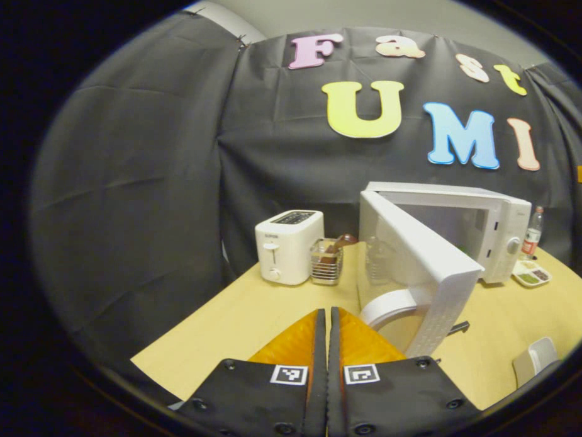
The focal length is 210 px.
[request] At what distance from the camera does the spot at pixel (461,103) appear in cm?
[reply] The spot at pixel (461,103) has a depth from the camera of 49.8cm.
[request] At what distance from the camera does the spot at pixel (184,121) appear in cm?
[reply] The spot at pixel (184,121) has a depth from the camera of 66.4cm.
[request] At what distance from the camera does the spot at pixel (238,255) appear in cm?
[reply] The spot at pixel (238,255) has a depth from the camera of 100.5cm.
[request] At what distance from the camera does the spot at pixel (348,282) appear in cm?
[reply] The spot at pixel (348,282) has a depth from the camera of 50.8cm.
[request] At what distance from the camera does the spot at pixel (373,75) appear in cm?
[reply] The spot at pixel (373,75) has a depth from the camera of 63.1cm.
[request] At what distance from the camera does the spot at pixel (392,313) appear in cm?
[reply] The spot at pixel (392,313) has a depth from the camera of 11.9cm.
